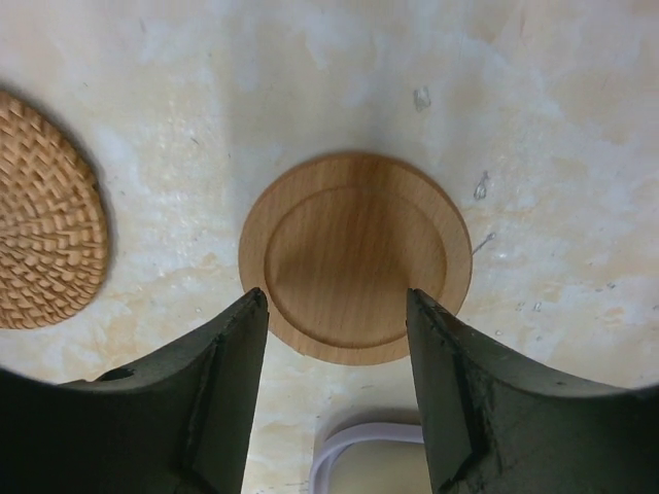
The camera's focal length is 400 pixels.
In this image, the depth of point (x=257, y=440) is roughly 20.4 cm.
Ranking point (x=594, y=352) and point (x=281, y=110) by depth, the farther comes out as point (x=594, y=352).
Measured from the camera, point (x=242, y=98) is 13.8 cm away.
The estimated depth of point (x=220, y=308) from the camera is 17.4 cm.
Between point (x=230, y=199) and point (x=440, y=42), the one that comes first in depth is point (x=440, y=42).
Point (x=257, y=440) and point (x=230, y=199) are 12.8 cm apart.
